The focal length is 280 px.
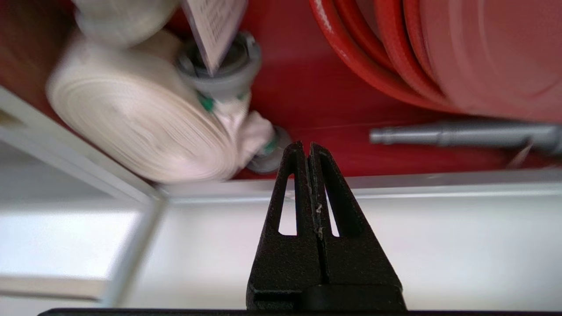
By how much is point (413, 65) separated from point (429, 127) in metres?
0.250

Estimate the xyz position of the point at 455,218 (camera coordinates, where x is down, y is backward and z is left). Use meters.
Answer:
(0.091, -0.414, -0.257)

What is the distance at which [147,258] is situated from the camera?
478 mm

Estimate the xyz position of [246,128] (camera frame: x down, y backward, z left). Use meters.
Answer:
(-0.048, -0.495, 0.059)

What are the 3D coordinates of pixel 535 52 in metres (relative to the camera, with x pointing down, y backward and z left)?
(-0.078, -0.211, -0.191)

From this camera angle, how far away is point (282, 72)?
1.563 feet

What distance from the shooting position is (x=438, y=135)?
0.451 m

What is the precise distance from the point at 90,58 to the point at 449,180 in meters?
0.489

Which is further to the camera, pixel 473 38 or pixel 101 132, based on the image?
pixel 101 132

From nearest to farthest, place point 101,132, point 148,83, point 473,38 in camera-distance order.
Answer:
1. point 473,38
2. point 148,83
3. point 101,132

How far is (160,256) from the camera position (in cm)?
47.5

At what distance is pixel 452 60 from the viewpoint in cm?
21.3

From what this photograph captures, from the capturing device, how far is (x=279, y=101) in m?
0.538

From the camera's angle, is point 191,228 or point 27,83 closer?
point 27,83

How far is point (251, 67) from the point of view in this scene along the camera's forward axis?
35.5 cm

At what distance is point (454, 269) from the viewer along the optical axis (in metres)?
0.385

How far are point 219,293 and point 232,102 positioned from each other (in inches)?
11.07

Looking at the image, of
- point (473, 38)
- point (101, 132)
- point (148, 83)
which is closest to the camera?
point (473, 38)

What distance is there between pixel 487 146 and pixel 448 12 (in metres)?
0.350

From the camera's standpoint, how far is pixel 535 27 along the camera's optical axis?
0.197m

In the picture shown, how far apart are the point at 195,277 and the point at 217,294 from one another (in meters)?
0.046

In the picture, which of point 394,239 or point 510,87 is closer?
point 510,87

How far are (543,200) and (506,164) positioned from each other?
0.077m
